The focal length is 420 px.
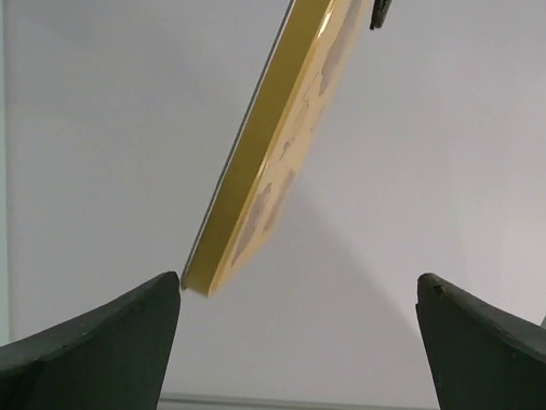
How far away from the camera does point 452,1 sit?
0.547m

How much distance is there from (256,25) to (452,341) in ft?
1.720

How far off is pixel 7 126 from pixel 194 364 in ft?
1.508

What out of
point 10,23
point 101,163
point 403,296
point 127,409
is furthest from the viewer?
point 403,296

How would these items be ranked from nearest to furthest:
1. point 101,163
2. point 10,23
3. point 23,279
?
1. point 10,23
2. point 101,163
3. point 23,279

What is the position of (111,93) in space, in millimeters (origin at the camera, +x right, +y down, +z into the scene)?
(-208, -144, 568)

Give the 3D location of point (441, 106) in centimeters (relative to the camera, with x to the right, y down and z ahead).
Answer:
(24.0, -14.0, 59.4)

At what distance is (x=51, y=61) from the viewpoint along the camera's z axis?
0.548 m

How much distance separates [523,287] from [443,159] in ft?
0.998

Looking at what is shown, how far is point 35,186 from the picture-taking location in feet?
1.973

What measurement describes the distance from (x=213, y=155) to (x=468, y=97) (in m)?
0.371

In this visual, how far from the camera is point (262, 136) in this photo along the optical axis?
0.470ft

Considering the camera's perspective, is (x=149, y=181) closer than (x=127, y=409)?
No

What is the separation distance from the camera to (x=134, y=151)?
596mm

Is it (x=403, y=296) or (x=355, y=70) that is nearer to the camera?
(x=355, y=70)

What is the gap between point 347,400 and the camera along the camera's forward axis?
0.788 metres

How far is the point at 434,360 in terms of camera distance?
0.394 feet

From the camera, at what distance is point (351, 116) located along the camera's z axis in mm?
596

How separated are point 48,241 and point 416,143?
55.7 centimetres

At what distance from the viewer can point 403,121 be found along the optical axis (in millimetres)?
600

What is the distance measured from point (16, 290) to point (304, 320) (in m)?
0.449

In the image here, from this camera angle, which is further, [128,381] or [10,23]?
[10,23]

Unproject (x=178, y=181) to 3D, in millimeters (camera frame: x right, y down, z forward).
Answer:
(-133, -33, 617)
